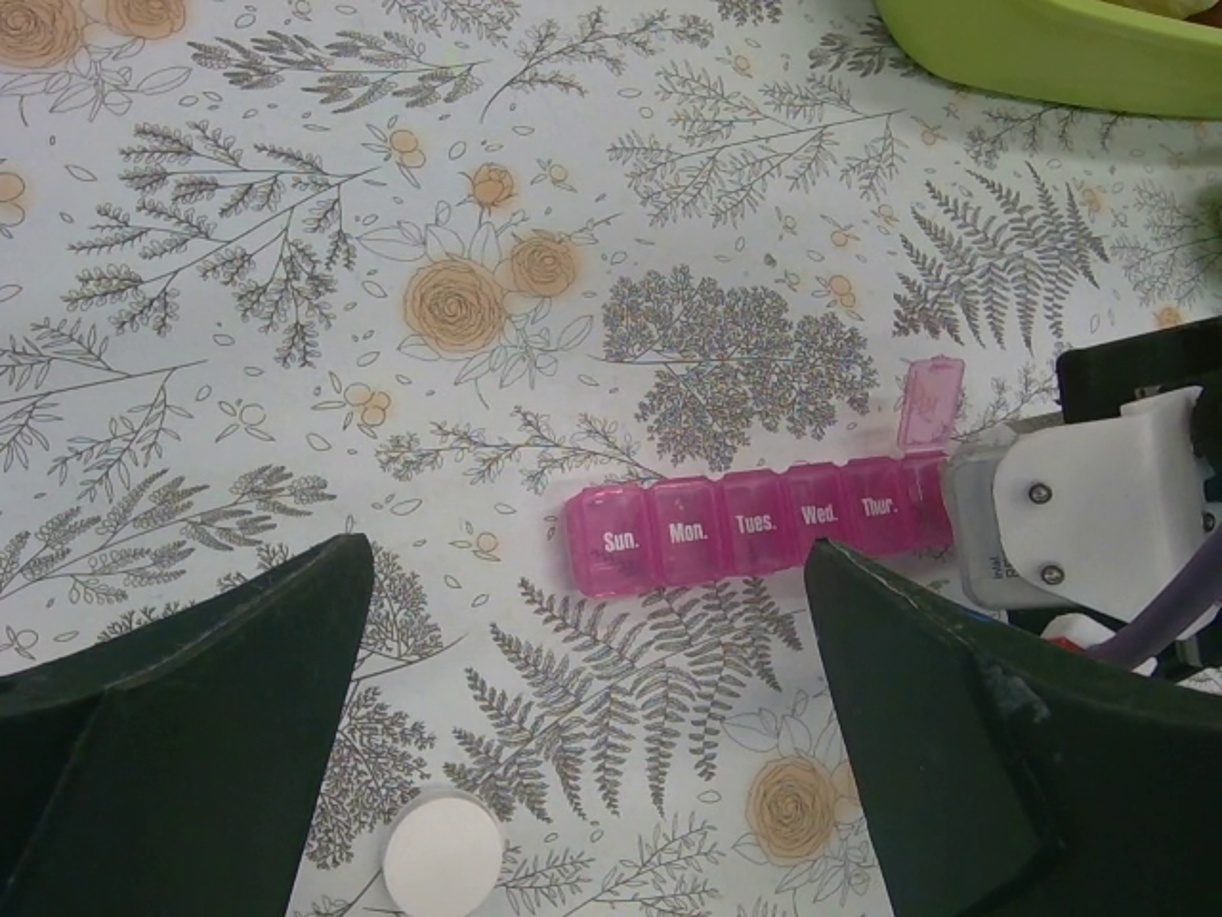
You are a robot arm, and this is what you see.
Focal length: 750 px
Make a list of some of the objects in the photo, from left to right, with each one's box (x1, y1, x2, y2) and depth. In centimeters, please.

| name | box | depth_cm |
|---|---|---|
| white round cap | [384, 793, 502, 917] | 24.4 |
| pink pill organizer | [565, 357, 964, 596] | 26.9 |
| green bowl | [876, 0, 1222, 118] | 34.8 |

